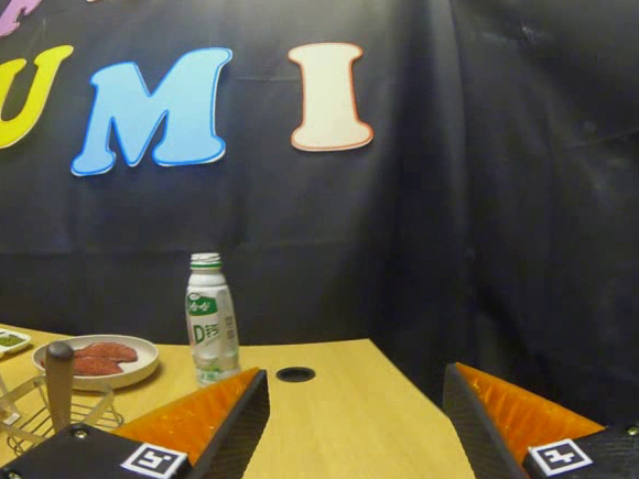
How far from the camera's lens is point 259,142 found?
0.662 m

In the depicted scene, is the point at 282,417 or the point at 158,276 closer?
the point at 282,417

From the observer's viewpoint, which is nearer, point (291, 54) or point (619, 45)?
point (619, 45)

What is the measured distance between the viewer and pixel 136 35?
2.049 ft

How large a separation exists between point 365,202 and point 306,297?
0.236m

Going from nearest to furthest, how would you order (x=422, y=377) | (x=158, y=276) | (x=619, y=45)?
1. (x=619, y=45)
2. (x=158, y=276)
3. (x=422, y=377)

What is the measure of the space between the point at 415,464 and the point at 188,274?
526 millimetres

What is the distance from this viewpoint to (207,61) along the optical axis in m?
0.651

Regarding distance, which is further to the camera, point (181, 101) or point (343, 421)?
point (181, 101)

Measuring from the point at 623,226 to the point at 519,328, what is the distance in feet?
0.945

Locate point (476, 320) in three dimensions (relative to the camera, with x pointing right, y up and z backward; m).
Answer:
(0.316, -0.195, -0.671)

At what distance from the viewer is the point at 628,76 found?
31.7 cm

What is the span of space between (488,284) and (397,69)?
22.03 inches

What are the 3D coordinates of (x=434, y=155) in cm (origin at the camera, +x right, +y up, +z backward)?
(23.4, 19.8, -69.8)

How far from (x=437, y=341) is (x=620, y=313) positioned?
1.292 feet

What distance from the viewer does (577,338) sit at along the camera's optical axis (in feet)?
1.422

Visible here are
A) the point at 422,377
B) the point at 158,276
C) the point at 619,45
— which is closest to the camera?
the point at 619,45

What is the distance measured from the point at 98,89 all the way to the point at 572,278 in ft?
3.251

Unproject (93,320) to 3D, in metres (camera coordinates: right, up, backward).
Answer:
(-0.451, -0.184, -0.595)

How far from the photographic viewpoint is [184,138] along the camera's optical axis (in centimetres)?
64.0

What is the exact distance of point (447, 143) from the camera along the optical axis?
0.685 meters

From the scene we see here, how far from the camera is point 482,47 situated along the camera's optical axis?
1.991ft

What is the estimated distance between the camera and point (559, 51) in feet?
1.410
